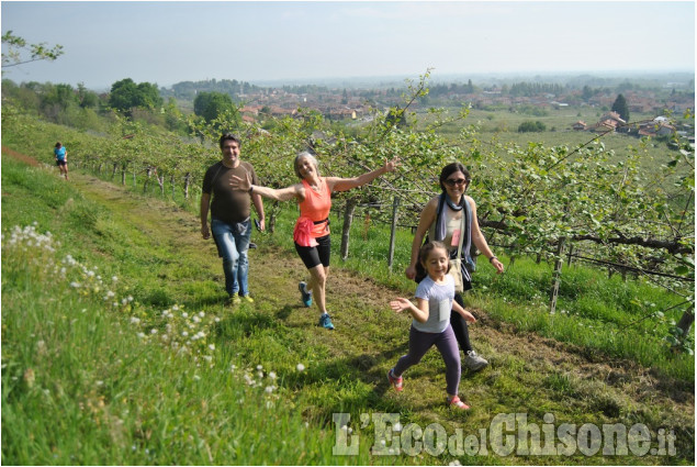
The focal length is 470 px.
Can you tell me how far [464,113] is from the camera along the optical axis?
8023mm

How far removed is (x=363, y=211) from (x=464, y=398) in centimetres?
751

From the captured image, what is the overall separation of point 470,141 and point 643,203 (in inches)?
125

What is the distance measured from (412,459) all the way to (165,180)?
23.2 metres

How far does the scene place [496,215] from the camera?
6.40 meters

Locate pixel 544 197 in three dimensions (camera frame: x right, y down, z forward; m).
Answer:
(2.56, -0.47, 6.12)

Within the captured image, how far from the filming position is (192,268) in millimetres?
7180

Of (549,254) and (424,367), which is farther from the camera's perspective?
(549,254)

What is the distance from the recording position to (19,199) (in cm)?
878

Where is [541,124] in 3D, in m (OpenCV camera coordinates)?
(31.46, -17.70, 76.50)

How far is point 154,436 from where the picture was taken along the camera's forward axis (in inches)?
93.4

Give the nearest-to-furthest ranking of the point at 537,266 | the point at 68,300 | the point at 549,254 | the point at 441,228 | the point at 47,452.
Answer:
1. the point at 47,452
2. the point at 68,300
3. the point at 441,228
4. the point at 549,254
5. the point at 537,266

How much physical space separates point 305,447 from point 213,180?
3.50 metres

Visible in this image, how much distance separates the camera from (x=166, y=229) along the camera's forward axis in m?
11.3

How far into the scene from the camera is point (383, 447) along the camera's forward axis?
3.19 m

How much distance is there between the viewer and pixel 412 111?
27.2 feet

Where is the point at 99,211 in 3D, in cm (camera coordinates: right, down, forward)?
(-508, -45, 959)

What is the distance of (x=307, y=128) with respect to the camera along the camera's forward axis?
9.26m

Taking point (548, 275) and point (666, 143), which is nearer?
point (666, 143)

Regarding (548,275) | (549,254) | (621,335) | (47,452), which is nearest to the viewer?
(47,452)

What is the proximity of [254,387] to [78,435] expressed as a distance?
1.12 meters

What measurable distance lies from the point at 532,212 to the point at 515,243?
1280mm

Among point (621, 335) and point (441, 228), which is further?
point (621, 335)
